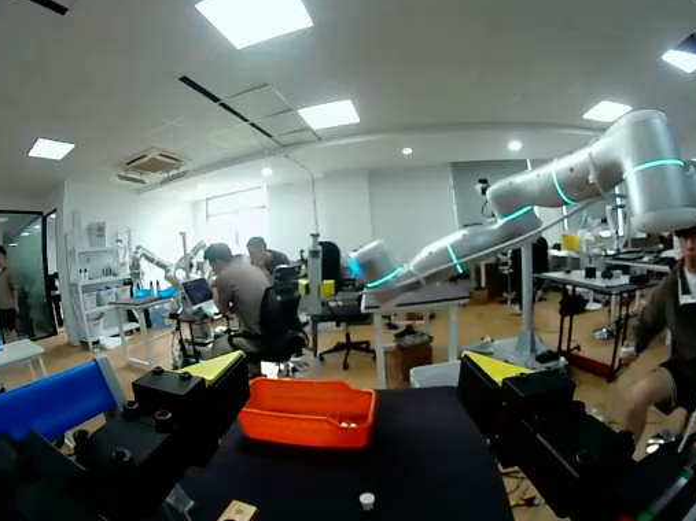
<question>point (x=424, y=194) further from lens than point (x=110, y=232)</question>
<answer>yes</answer>
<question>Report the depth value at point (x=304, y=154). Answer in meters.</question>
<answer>about 4.05 meters</answer>
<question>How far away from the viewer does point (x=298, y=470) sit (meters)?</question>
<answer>about 0.42 meters</answer>
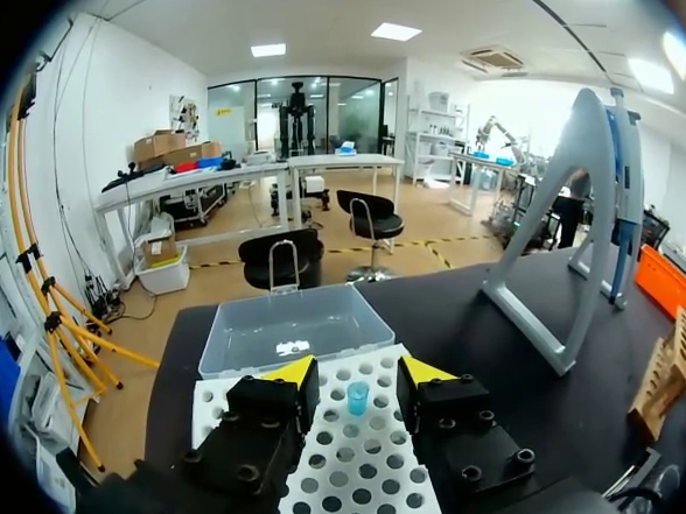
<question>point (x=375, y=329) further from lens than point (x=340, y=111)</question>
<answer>no</answer>
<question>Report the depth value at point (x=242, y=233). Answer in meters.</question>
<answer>about 1.85 meters</answer>
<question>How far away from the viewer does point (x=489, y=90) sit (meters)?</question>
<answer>about 3.78 meters</answer>
